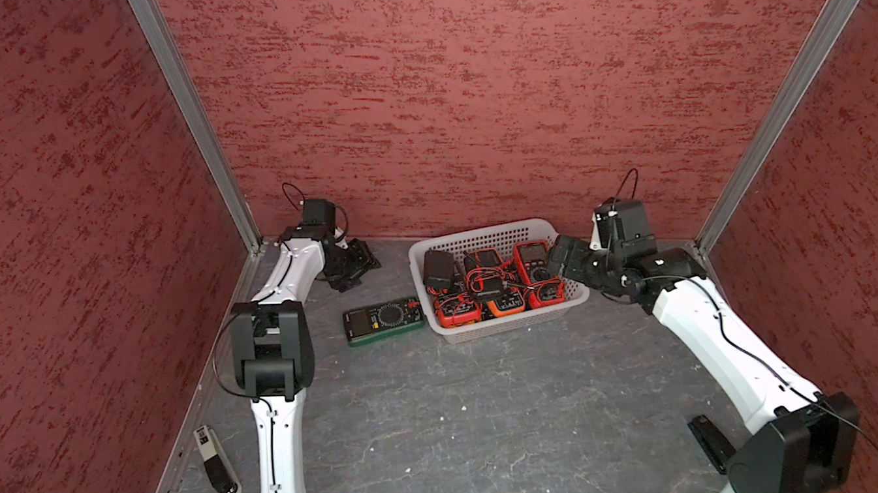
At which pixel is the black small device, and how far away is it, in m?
(437, 268), 1.061 m
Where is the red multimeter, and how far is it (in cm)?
(455, 308), 98.1 cm
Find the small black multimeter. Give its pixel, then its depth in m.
(485, 272), 0.969 m
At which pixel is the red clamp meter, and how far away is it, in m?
(545, 285), 1.015 m
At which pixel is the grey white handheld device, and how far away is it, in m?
(226, 484), 0.808 m
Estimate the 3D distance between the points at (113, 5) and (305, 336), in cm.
64.1
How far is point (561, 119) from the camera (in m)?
0.996
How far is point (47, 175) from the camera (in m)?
0.643
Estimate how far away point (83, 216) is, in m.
0.704
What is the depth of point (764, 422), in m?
0.461
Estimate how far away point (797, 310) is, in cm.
94.2
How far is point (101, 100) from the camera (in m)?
0.741
